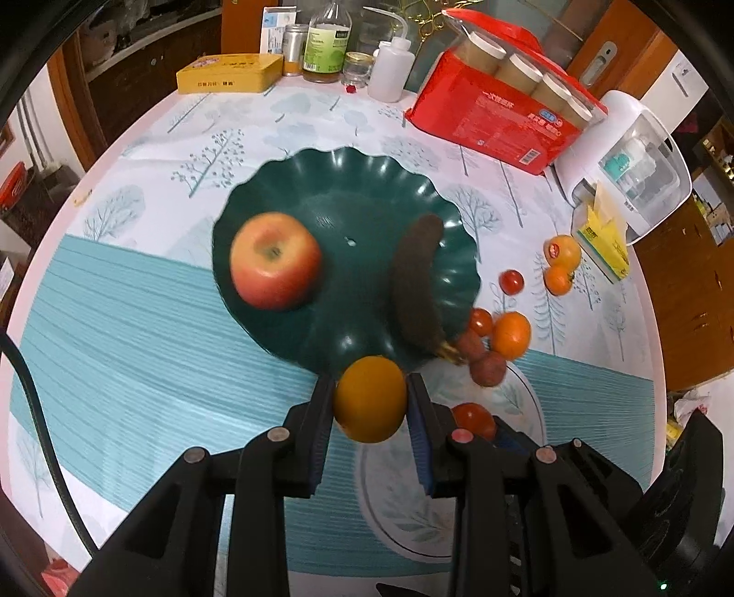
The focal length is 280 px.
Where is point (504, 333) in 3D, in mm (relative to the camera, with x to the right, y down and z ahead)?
(122, 19, 225)

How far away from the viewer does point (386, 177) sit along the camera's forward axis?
0.935ft

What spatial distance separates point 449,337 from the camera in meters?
0.221

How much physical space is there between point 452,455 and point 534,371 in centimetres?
24.5

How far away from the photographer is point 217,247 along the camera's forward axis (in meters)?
0.201

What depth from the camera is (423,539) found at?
0.573 ft

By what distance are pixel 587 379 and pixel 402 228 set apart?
30.7 centimetres

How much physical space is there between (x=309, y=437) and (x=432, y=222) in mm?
230

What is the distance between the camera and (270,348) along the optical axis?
0.602ft

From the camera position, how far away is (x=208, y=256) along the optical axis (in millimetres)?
223

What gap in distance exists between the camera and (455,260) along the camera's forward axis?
0.266 meters

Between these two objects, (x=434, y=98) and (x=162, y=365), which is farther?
(x=434, y=98)

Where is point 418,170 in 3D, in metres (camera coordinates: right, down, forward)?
(0.070, -0.184, 0.332)

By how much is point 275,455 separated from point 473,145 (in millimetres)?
492

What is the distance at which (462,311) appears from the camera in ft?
0.773

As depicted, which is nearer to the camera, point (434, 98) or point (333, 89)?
point (434, 98)

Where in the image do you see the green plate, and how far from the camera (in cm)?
(441, 203), 28.1 cm

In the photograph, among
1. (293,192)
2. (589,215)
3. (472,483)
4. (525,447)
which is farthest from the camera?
(589,215)
